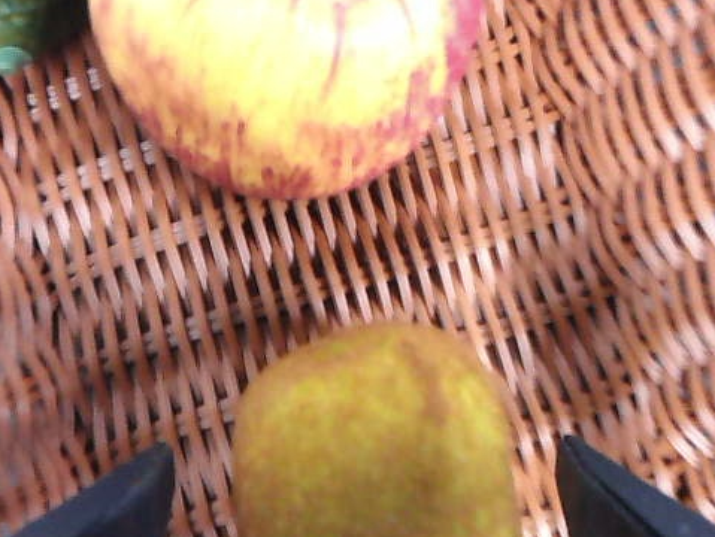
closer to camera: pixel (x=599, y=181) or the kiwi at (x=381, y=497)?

the kiwi at (x=381, y=497)

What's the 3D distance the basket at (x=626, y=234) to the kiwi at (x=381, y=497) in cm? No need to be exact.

9cm

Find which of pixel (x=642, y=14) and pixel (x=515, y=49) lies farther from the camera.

pixel (x=515, y=49)

